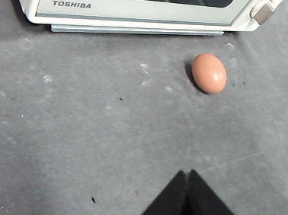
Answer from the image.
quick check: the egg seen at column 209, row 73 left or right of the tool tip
right
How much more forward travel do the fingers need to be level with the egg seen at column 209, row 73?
roughly 33.6 cm
